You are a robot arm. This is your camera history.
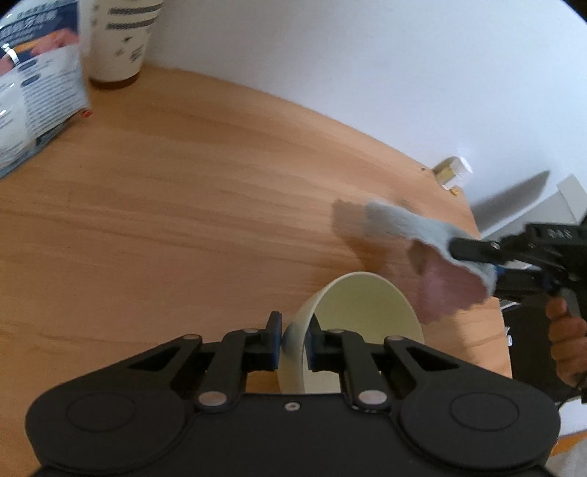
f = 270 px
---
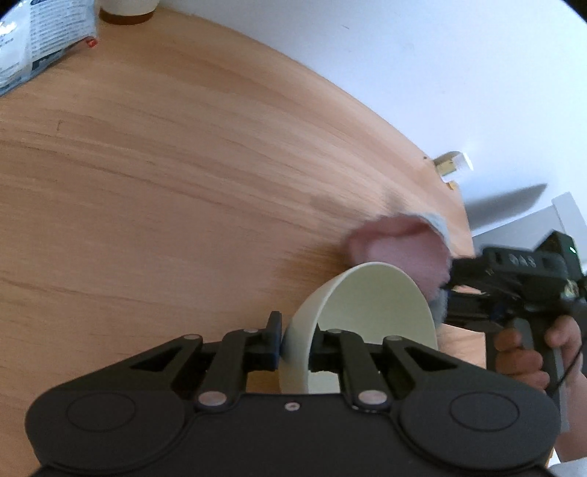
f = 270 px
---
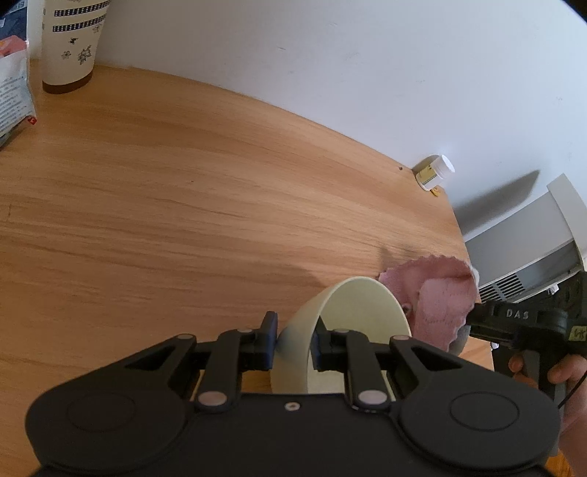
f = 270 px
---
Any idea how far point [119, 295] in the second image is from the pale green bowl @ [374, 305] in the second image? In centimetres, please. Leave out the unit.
15.7

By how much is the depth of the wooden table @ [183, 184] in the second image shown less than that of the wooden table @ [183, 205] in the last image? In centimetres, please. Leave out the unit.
3.9

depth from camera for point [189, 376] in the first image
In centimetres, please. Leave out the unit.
7.4

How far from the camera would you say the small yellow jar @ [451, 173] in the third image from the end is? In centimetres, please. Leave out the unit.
44.1

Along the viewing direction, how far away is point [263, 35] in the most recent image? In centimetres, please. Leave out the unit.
23.9

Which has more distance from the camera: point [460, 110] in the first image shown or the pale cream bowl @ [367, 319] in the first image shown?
point [460, 110] in the first image shown

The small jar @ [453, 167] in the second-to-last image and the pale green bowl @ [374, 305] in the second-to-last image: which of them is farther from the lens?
small jar

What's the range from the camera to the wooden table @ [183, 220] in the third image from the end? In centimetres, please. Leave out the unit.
19.9

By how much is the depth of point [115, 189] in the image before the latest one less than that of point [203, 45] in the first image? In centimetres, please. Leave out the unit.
11.7

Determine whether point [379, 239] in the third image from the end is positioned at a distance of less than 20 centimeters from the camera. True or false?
False.

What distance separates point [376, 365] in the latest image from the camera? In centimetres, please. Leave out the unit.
7.3

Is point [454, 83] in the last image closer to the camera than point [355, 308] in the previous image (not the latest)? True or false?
False.

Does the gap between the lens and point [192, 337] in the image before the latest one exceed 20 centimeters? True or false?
False.

